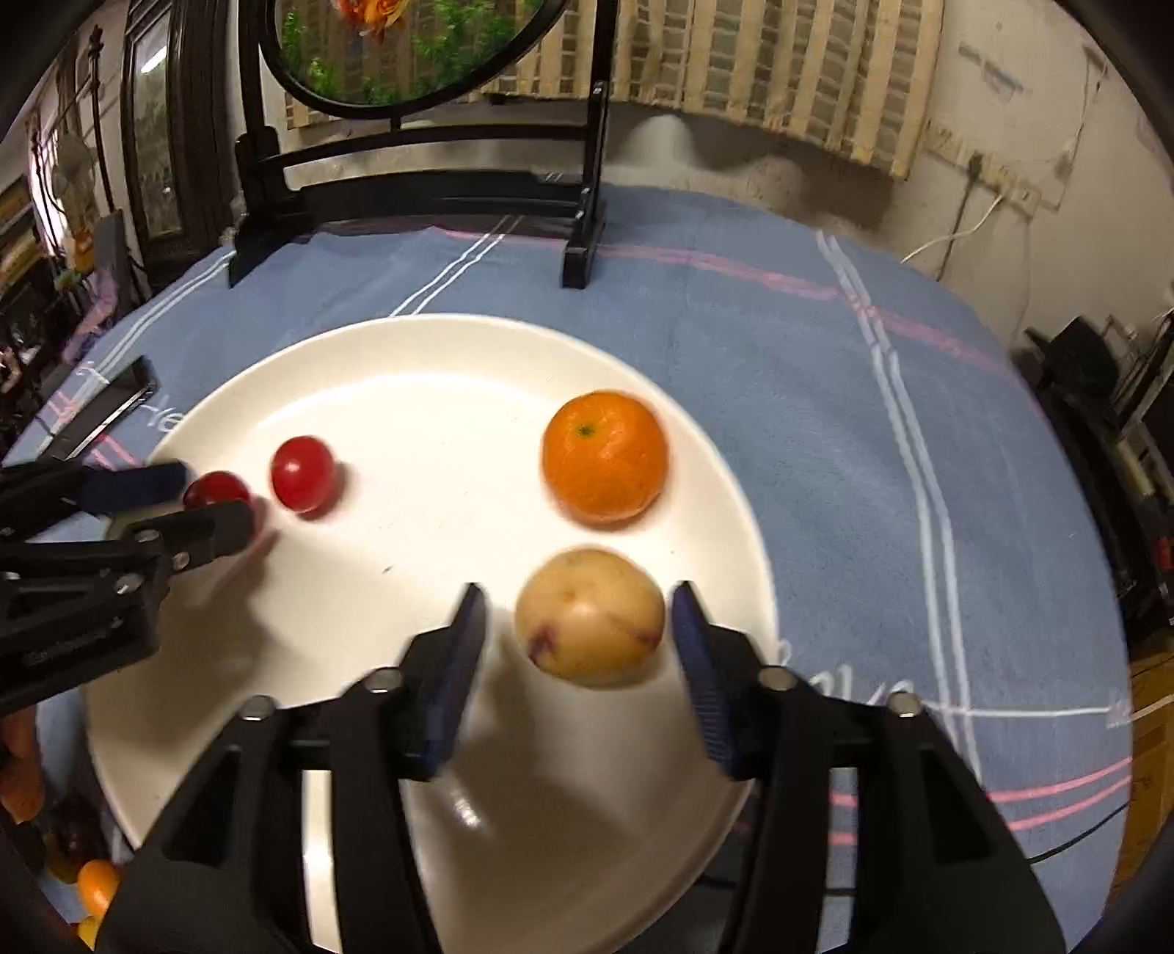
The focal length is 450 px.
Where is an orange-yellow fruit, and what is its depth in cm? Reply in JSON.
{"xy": [605, 448], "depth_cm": 13.8}
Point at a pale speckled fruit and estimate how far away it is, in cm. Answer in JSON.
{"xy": [588, 617], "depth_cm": 10.2}
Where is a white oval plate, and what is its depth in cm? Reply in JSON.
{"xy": [577, 809], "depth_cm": 10.1}
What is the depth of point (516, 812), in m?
0.10
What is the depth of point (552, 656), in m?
0.10
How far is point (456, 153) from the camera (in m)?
0.82
